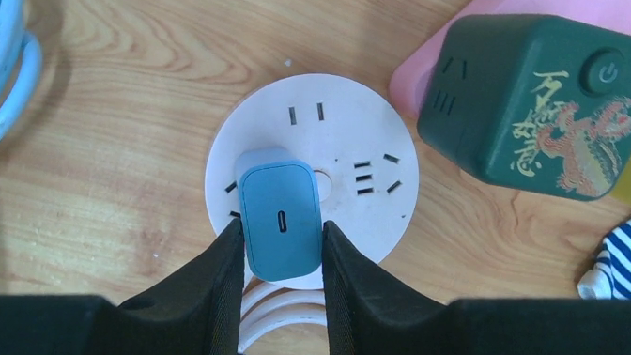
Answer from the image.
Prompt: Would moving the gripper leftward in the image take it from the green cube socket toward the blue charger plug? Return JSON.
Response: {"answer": "yes"}

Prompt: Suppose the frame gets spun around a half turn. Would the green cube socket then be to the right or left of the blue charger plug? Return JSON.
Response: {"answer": "left"}

